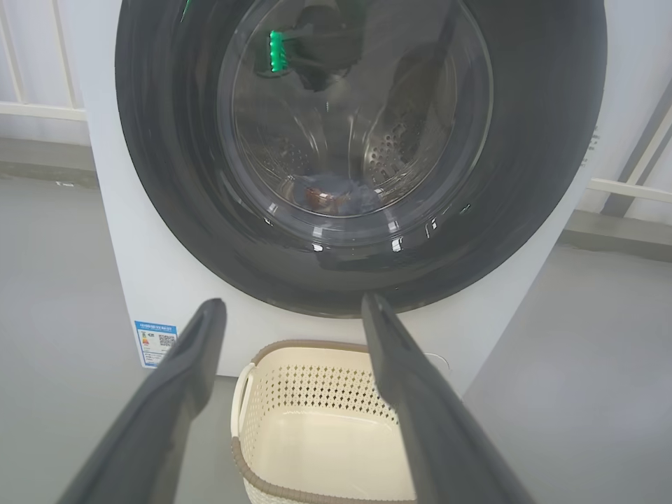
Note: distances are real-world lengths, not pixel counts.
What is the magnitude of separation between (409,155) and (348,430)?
45.7 centimetres

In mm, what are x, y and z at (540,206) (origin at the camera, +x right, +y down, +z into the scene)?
(232, -50, 403)

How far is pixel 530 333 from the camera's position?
2.921 feet

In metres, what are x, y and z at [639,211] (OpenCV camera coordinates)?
(1.409, -0.189, 1.647)

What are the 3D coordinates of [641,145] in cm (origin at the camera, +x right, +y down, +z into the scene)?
(120.5, -42.1, 140.3)

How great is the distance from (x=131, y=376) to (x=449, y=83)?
0.67 m

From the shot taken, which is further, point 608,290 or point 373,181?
point 608,290

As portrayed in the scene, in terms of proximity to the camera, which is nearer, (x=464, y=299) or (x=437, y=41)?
(x=437, y=41)

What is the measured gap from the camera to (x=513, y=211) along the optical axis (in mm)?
410

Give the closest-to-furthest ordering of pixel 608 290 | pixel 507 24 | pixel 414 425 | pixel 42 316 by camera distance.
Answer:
pixel 414 425
pixel 507 24
pixel 42 316
pixel 608 290

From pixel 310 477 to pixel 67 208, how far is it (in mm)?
1129

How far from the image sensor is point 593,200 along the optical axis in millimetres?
1620

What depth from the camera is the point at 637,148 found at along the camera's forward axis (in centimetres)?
141.2

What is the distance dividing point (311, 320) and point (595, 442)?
588 mm

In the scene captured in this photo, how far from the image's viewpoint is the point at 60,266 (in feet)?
2.62

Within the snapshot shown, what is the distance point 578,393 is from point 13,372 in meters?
1.12

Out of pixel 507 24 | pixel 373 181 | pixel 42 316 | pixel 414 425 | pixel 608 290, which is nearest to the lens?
pixel 414 425

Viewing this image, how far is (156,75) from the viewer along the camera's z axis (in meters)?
0.33

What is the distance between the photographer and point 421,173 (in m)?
0.43

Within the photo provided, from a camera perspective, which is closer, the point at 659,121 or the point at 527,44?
the point at 527,44

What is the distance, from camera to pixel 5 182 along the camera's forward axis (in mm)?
1123

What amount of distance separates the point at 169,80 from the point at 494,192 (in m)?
0.38

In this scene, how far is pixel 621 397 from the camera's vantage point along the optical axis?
0.75m
